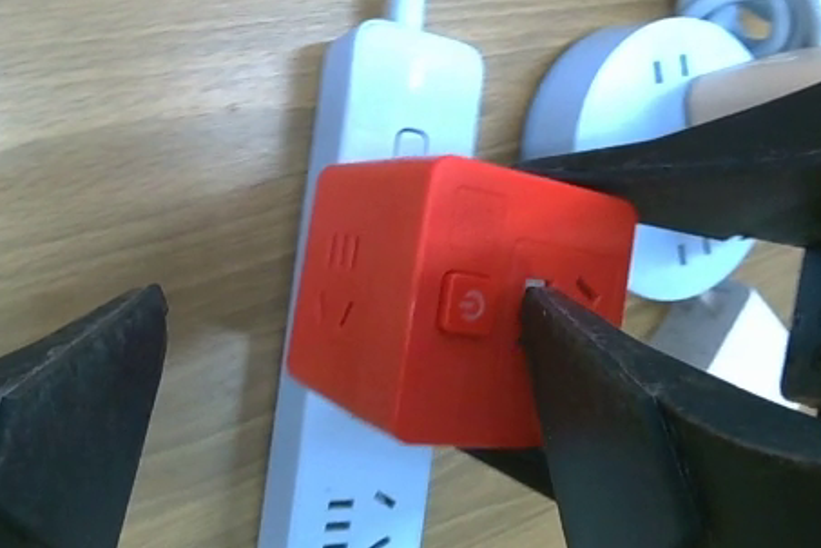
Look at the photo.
1. Answer true or false: in the wrist camera view, the gripper is to the left of the round white adapter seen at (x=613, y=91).
true
2. For the round white adapter to switch to the other side of the gripper, must it move right or left in the camera's view?
left
3. If a lamp at the camera lit two equally pale objects, which would get less light, the round white adapter or the red cube socket?
the round white adapter
4. First claim: the round white adapter is closer to the camera than the red cube socket. Second claim: the red cube socket is closer to the camera than the round white adapter. Which should be accepted, the second claim or the first claim?
the second claim
